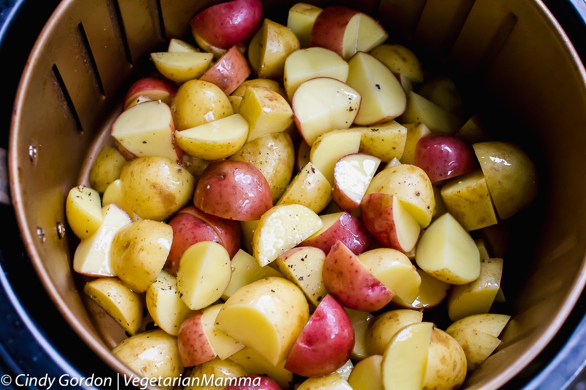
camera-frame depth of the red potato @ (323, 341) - 26 cm.
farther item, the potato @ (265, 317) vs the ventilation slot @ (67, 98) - The ventilation slot.
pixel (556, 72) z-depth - 29 cm.
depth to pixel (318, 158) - 32 cm.
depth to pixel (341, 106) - 32 cm.
